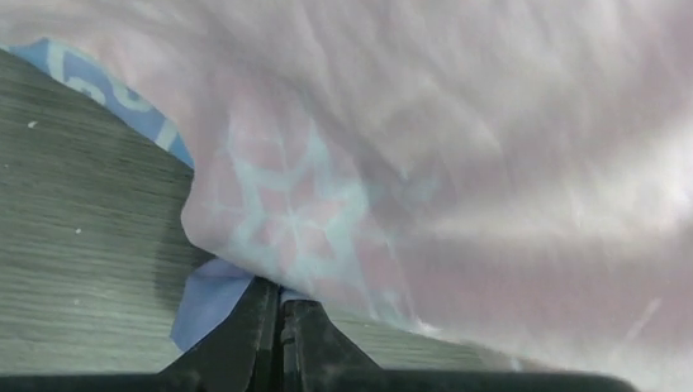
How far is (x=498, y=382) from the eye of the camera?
0.112ft

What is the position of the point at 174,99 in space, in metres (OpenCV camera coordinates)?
(-0.061, -0.034, 0.189)

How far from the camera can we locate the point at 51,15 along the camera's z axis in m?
0.18

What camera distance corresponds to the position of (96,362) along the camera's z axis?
22.2cm

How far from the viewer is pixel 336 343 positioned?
0.09m

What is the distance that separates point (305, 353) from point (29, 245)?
167 mm

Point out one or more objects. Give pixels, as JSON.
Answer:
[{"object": "pink cloth", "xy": [459, 130]}]

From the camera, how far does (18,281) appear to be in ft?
0.67

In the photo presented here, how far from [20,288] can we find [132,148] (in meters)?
0.07

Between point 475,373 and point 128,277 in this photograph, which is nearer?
point 475,373

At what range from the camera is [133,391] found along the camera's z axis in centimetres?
3.1

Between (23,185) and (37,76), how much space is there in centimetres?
4.2

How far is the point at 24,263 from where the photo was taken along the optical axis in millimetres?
203

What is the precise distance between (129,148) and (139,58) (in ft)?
0.14

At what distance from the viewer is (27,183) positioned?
20.0 centimetres

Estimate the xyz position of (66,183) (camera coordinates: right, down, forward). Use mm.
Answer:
(-111, -5, 207)
